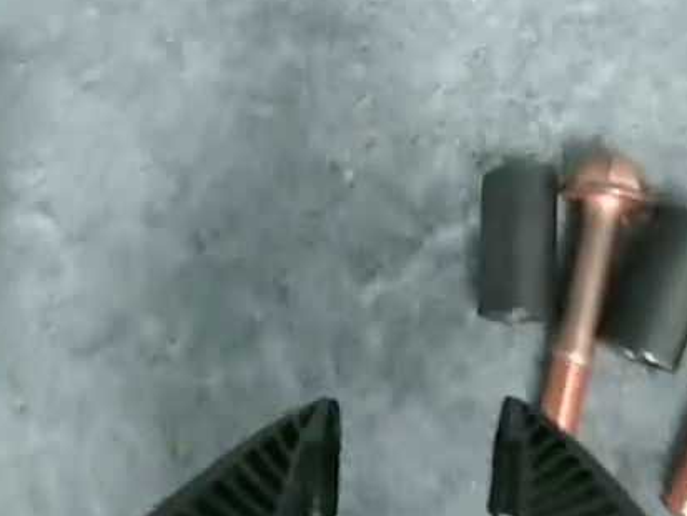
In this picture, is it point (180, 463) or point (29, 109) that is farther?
point (29, 109)

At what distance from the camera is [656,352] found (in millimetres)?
153

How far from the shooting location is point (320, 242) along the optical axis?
0.20 meters

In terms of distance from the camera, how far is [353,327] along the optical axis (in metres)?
0.19

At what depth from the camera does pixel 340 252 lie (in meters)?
0.19

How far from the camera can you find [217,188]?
8.22 inches

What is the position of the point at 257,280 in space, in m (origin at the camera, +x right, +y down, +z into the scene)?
(-0.023, 0.006, 0.199)

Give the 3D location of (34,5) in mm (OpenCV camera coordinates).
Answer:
(-95, -77, 242)

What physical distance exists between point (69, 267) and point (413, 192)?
99 millimetres

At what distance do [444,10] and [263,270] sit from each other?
0.09m

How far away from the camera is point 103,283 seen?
0.21 metres

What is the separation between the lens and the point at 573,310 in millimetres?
165

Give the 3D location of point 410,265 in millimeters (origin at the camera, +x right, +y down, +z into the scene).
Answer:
(17, 2, 188)

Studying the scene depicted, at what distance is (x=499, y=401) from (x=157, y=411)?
0.09 metres

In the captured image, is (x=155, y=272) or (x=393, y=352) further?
(x=155, y=272)

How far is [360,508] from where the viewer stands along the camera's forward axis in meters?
0.18

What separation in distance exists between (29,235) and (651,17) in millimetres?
179

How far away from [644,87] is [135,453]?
159 mm

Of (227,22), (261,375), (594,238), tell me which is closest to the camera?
(594,238)

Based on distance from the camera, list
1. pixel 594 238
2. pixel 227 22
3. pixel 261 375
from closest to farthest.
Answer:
pixel 594 238
pixel 261 375
pixel 227 22

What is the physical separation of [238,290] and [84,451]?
59 millimetres

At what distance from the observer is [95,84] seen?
0.750 feet

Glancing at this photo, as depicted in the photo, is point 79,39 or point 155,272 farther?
point 79,39
